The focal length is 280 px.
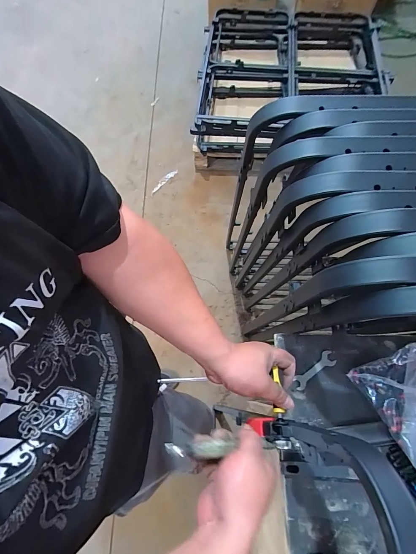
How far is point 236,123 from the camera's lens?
56.95 inches

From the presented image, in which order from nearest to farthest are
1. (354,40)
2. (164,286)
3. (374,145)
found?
(164,286) → (374,145) → (354,40)

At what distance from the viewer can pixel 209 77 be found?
5.328 ft

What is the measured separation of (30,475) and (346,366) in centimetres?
53.6

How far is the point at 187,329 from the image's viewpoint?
0.359 metres

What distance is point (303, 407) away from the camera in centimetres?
52.4

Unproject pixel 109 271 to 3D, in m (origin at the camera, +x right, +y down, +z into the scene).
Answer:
(-0.112, -0.006, 0.316)

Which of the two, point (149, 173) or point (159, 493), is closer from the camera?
point (159, 493)

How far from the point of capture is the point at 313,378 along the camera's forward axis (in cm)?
54.3

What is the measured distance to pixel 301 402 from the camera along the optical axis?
527 mm

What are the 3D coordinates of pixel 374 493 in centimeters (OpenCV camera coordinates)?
(13.7, 17.9, 22.9)

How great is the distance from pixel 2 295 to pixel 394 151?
1.538 feet

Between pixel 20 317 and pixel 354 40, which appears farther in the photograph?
pixel 354 40

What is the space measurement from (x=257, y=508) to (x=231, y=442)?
2.71 inches

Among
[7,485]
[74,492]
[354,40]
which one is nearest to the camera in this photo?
[7,485]

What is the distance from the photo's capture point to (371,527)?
45.9 cm

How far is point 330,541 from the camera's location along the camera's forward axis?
45.3 cm

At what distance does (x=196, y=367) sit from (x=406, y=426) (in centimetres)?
91.5

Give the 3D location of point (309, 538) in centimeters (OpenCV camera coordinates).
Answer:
(16.5, 42.6, 45.3)

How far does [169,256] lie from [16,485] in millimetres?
236

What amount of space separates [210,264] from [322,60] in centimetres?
168.3

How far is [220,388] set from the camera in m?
1.266

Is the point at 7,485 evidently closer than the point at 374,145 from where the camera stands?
Yes
